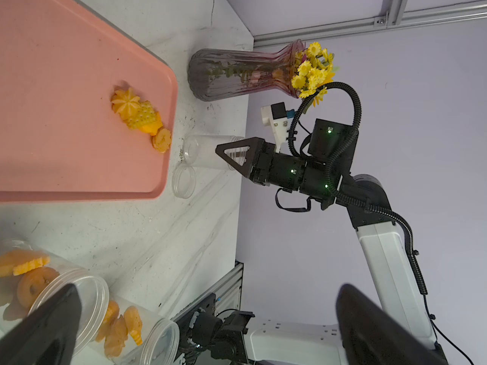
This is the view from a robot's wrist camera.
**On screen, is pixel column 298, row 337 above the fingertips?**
No.

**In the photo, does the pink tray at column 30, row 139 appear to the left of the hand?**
Yes.

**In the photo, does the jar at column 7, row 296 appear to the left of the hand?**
Yes.

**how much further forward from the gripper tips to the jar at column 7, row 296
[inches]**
3.2 inches.

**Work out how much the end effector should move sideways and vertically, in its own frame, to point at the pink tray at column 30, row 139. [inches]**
Left 7.8 inches / down 0.9 inches.

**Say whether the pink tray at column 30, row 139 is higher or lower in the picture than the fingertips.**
Higher.

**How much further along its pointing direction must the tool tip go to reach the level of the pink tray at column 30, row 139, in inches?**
7.5 inches.

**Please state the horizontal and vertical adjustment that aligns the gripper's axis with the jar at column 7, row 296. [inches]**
Left 6.9 inches / down 4.4 inches.

